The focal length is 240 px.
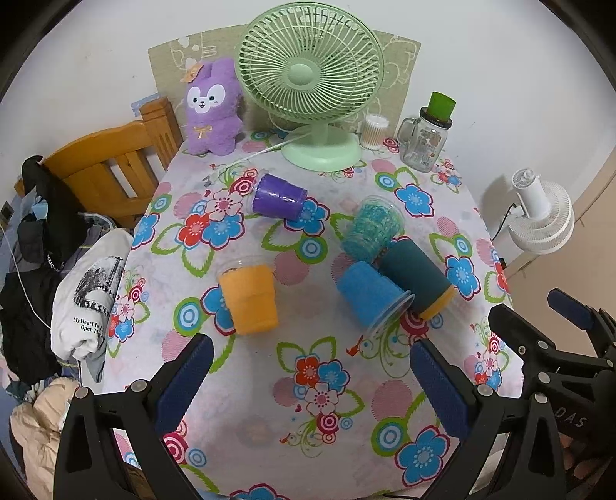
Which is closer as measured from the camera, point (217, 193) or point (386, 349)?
point (386, 349)

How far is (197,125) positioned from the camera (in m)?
0.386

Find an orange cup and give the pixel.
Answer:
(250, 298)

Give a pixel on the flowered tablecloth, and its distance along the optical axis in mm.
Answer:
(320, 389), 264 mm

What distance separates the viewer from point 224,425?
9.17 inches

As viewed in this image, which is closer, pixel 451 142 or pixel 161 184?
pixel 161 184

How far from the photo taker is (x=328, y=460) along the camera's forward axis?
218mm

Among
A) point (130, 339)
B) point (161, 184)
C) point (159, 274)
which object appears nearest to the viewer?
point (130, 339)

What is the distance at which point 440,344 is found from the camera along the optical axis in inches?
11.44

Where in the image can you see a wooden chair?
(112, 170)

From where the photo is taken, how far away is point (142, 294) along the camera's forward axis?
11.95 inches

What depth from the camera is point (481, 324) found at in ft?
1.002

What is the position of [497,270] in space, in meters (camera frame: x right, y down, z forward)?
(0.367, 0.004, 0.356)

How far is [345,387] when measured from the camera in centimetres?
26.5

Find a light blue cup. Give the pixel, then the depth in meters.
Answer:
(371, 294), 0.262 meters

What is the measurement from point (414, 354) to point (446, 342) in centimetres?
24.8

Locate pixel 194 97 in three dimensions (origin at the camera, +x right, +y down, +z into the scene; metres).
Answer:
(-0.239, -0.352, 0.349)

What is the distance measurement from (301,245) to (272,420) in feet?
0.821

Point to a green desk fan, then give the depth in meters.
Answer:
[312,84], 0.247 meters

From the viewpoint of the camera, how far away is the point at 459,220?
0.406 m

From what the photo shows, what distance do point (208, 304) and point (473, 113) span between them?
75.7 cm

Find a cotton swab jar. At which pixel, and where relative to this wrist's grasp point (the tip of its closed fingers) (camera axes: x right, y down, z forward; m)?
(374, 131), offset (0.141, -0.336, 0.314)

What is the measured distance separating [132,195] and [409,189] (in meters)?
0.855
